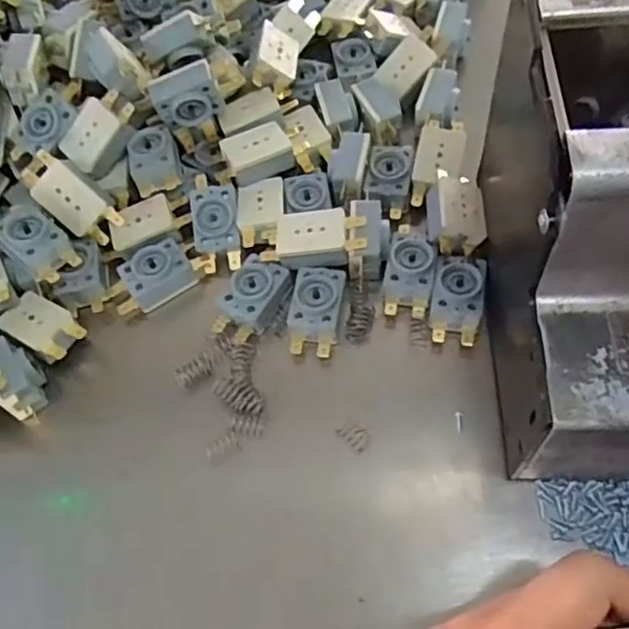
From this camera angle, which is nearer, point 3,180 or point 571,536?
point 571,536

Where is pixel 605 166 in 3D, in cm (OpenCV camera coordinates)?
(9.2, -4.7, 19.7)

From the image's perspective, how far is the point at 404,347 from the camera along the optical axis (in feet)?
1.114

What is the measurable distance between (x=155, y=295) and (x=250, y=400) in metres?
0.088

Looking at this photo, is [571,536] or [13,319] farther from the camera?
[13,319]

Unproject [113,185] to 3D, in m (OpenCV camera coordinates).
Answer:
(-0.122, -0.078, 0.381)

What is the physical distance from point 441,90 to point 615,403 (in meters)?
0.239

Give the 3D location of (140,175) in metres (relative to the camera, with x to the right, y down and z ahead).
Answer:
(-0.101, -0.080, 0.363)

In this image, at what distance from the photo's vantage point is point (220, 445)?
310mm

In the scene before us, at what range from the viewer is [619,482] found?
284 mm

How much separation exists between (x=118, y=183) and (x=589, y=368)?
28.6 centimetres

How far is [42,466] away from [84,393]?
45 millimetres

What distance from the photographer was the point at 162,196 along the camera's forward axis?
36.7 cm

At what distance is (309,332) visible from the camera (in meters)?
0.330

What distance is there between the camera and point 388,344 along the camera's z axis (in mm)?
343

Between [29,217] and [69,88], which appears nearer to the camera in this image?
[29,217]

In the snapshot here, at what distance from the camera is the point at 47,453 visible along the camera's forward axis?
335 millimetres

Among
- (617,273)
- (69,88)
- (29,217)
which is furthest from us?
(69,88)

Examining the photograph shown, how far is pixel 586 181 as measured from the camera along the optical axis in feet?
0.647

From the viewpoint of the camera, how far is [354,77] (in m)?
0.412

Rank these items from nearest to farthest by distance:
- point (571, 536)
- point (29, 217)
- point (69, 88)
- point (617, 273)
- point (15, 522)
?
point (617, 273) < point (571, 536) < point (15, 522) < point (29, 217) < point (69, 88)

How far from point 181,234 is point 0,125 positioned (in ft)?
0.419

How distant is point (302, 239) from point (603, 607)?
0.702 ft
